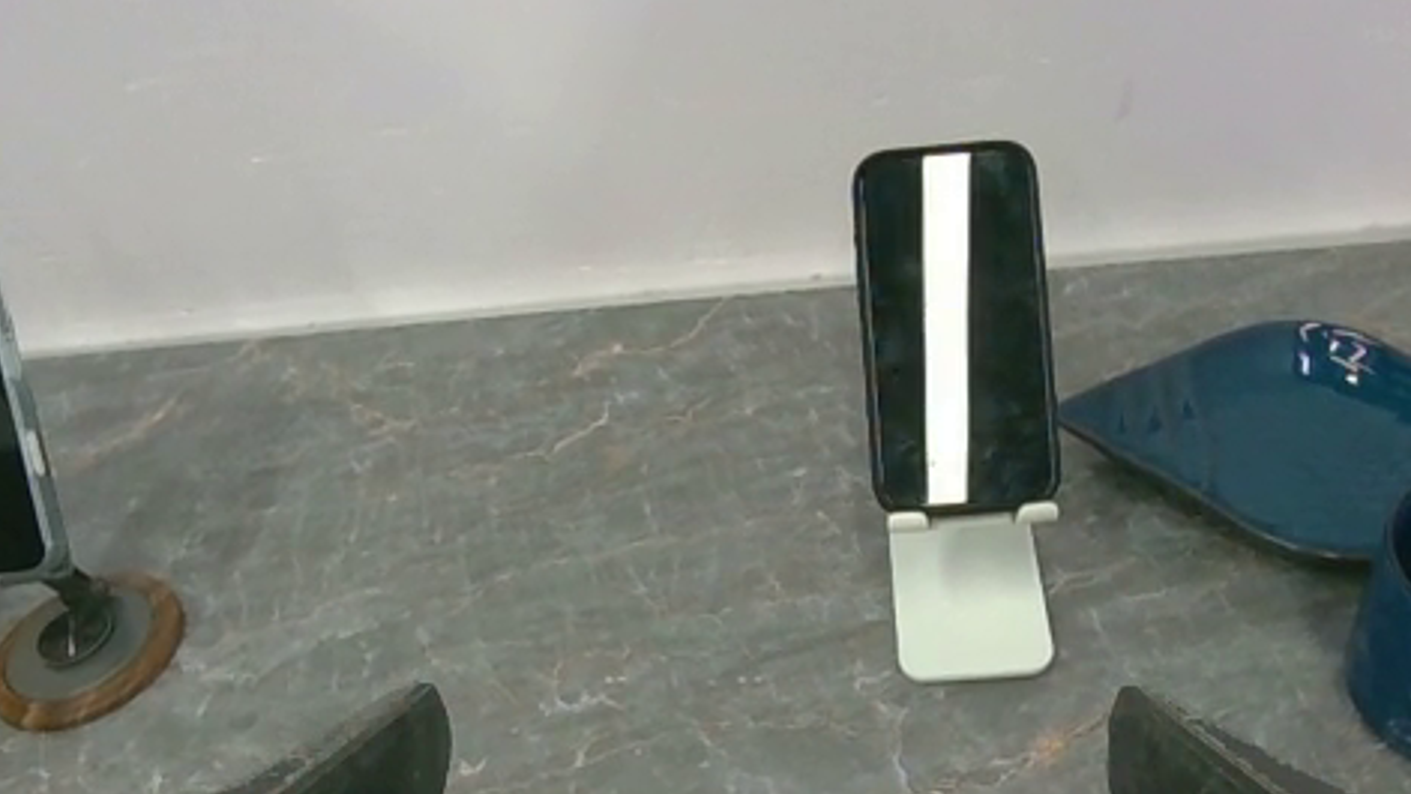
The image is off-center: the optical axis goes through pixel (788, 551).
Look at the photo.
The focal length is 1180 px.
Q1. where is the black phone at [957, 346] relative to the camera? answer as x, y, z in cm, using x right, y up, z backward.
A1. [6.7, 8.2, -46.9]

